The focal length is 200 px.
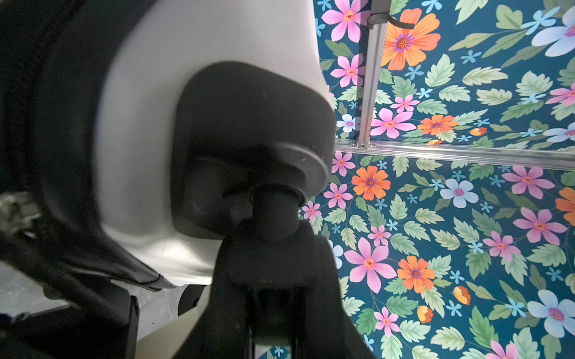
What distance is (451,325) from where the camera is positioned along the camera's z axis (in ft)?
1.607

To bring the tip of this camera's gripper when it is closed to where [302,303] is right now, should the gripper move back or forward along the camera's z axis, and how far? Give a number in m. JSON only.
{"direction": "back", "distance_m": 0.035}

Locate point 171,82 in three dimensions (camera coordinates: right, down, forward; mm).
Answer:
(-34, -30, 64)

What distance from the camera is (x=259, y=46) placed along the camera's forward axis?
0.066m

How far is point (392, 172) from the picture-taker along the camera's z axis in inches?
25.31

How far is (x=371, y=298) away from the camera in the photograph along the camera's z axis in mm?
560

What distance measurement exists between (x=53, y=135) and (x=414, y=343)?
2.366 ft

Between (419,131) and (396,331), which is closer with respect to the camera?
(396,331)

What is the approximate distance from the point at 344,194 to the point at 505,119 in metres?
0.419

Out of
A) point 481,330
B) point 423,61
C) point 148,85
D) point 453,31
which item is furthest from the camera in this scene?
point 481,330

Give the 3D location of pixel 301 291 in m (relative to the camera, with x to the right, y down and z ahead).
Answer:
(0.007, 0.031, 0.060)

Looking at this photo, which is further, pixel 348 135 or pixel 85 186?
pixel 348 135

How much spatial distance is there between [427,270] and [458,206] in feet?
0.634

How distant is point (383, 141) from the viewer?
664mm

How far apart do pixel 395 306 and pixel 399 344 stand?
80mm

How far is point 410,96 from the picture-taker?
503 millimetres

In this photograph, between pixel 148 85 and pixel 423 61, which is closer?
pixel 148 85

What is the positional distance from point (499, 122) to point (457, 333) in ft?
1.615

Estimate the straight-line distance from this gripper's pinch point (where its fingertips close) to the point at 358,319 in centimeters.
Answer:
59.6

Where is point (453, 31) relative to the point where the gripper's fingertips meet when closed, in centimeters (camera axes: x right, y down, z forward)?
(32.0, -30.5, 26.6)

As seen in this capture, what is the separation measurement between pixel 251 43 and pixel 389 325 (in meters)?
0.684

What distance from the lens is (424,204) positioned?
0.588m

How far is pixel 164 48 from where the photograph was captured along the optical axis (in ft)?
0.202

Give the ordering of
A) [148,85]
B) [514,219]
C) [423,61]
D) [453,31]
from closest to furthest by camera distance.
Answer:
[148,85] → [453,31] → [423,61] → [514,219]

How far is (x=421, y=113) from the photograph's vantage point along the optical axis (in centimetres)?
53.6

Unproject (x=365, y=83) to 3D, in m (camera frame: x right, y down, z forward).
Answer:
(0.214, -0.223, 0.484)

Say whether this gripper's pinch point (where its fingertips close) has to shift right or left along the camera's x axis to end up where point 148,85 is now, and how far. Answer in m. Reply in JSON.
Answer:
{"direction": "left", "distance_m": 0.040}
